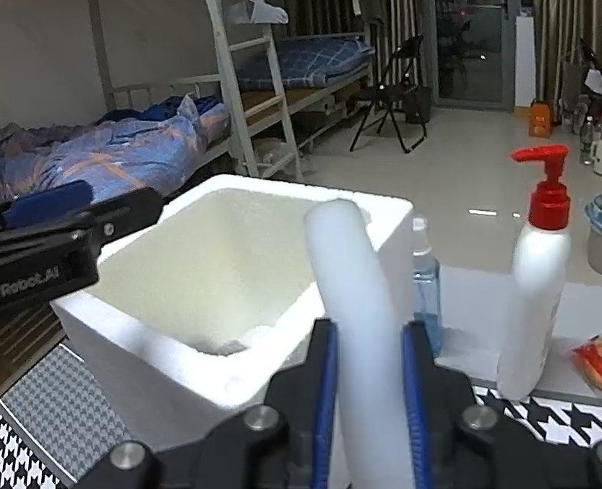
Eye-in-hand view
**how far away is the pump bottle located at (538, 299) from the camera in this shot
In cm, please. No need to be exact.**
Estimated at 25 cm.

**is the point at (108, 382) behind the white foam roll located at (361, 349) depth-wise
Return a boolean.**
True

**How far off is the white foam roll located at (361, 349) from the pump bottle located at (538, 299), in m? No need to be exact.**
The distance is about 0.19 m.

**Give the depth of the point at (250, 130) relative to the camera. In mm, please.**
Approximately 2129 mm.

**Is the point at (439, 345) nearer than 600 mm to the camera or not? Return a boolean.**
True

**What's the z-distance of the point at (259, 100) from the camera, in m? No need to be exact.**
Estimated at 2.38 m.

